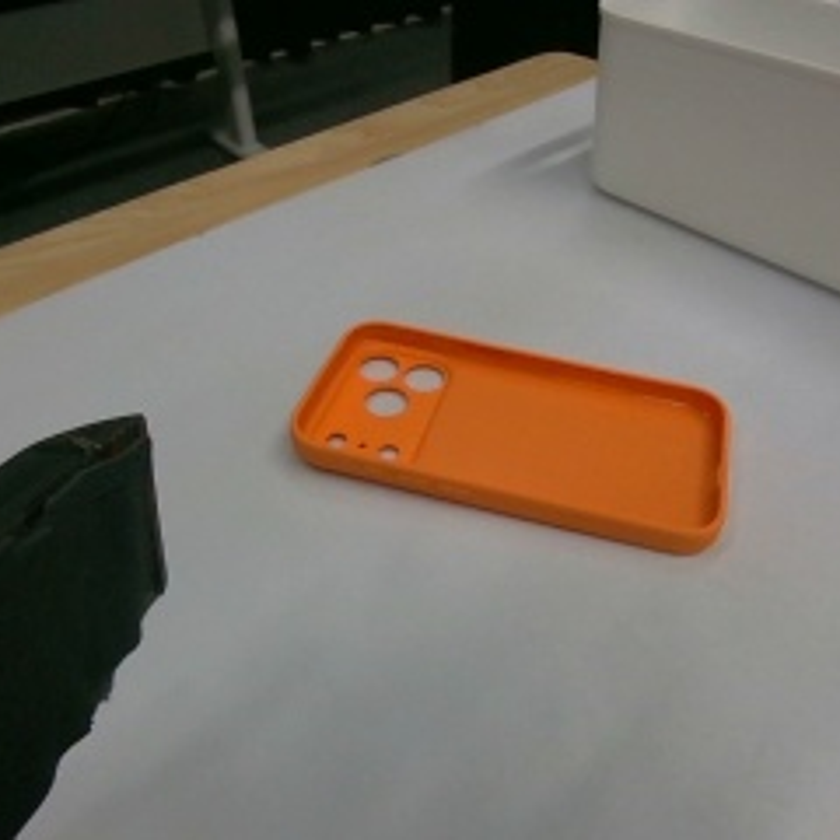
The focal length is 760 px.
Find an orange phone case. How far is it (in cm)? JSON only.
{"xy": [558, 442], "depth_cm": 28.2}
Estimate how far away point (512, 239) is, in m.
0.388
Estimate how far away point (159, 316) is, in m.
0.339
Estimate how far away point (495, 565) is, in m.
0.245
